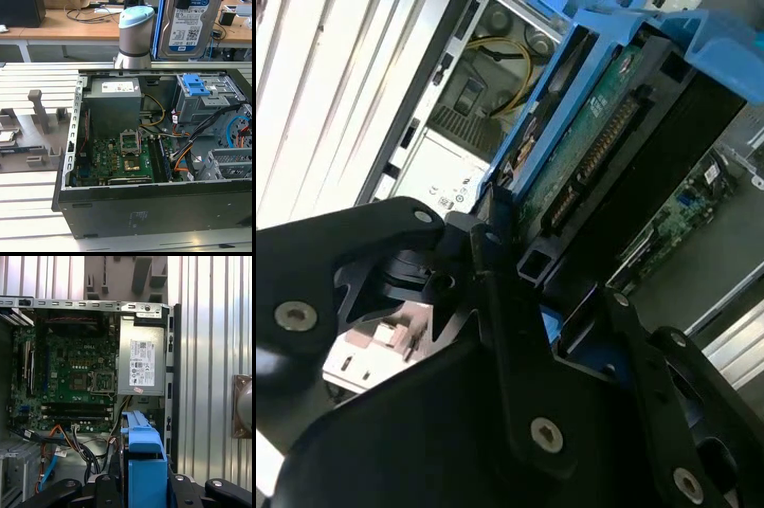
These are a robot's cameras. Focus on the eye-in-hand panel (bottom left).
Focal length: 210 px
Depth of the grey power supply box @ (142, 361) from the viewer, in metres? Number only. Answer: 0.358
Camera distance of the green motherboard @ (71, 376), in metres? Number only. Answer: 0.492
Depth of point (127, 272) from the viewer, in metres? Number only. Answer: 0.520
Tell me the distance from the viewpoint to point (198, 384). Measure in metres. Number only. Answer: 0.521
